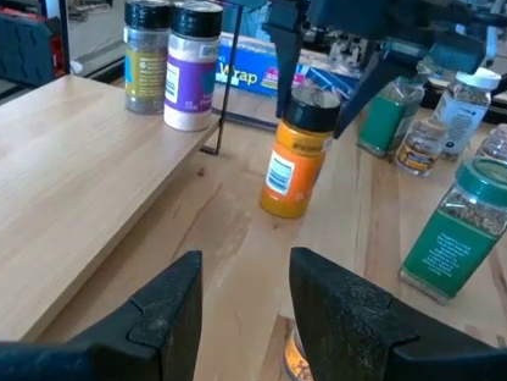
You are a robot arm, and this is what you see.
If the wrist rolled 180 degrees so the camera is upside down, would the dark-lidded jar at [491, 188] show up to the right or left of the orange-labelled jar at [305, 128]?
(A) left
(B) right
A
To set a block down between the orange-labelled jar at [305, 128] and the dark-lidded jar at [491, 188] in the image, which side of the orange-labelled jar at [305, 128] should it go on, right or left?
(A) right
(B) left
A
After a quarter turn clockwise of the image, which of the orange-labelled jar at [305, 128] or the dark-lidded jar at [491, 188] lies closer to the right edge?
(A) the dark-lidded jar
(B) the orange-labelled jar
B
